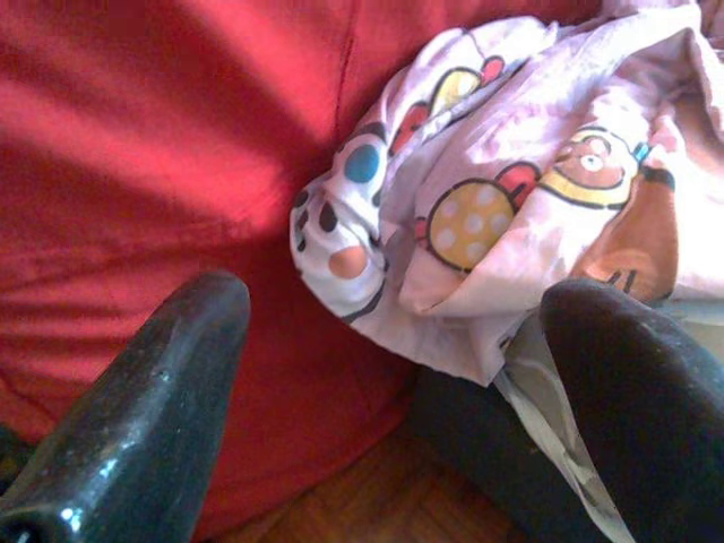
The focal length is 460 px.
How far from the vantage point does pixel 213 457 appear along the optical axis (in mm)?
81

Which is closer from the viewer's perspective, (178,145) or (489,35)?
(178,145)

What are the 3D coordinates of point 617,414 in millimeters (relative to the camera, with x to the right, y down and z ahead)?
(43, 24, 75)

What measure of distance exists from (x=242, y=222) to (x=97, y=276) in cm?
9.1

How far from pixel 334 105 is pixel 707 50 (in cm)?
29.3

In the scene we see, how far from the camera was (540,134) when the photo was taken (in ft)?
1.065

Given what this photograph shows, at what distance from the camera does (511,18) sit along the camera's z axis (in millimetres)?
417

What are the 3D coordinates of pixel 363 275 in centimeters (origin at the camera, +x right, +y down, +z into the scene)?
(0.2, 0.3, 33.6)

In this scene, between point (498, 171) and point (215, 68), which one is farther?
point (498, 171)

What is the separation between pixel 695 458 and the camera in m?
0.060

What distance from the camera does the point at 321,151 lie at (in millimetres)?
339

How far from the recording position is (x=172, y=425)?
6.3 centimetres

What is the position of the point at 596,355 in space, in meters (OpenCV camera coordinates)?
(0.042, 0.015, 0.080)

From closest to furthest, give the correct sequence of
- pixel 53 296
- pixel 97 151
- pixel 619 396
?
1. pixel 619 396
2. pixel 97 151
3. pixel 53 296

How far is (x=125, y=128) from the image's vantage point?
0.206 meters

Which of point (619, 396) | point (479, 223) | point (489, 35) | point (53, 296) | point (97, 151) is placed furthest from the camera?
point (489, 35)

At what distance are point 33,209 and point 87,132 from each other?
47 mm

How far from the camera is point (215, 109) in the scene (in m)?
0.236

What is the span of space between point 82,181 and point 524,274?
0.242m

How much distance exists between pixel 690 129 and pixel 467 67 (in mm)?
170

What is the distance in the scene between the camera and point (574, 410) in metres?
0.091

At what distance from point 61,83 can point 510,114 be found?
0.282 metres

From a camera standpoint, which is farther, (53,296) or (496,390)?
(496,390)
